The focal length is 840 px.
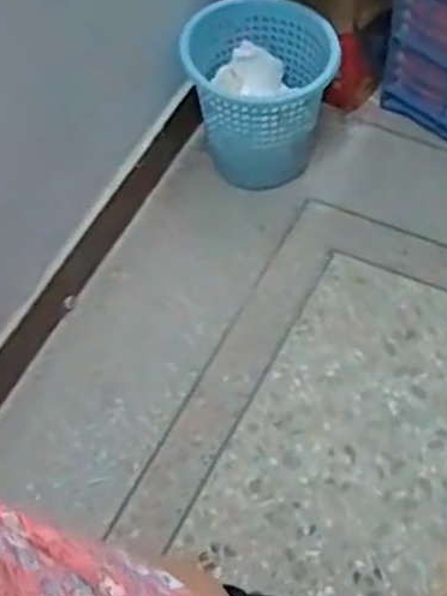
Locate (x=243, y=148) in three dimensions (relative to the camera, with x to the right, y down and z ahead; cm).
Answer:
(3.9, -26.6, 154.3)

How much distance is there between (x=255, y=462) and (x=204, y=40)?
743 mm

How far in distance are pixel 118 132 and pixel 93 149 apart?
0.11 m

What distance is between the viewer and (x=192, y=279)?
4.926ft

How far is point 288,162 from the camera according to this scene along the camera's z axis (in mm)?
1594

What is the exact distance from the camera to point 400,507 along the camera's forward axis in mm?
1254

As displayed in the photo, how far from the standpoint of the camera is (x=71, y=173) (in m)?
1.26

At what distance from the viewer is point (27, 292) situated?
4.299ft

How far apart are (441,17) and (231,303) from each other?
0.63m

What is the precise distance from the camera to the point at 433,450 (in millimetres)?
1282

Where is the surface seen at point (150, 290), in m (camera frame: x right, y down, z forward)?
(-0.123, -0.011, 1.496)

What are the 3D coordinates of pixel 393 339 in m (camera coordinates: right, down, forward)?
(0.286, 0.070, 1.389)

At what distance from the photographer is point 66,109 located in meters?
1.09

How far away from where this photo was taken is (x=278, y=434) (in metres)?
1.33

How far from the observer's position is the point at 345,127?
67.18 inches

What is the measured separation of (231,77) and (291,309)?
18.14 inches

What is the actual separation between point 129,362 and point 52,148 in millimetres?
397

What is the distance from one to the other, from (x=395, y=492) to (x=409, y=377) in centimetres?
19.3
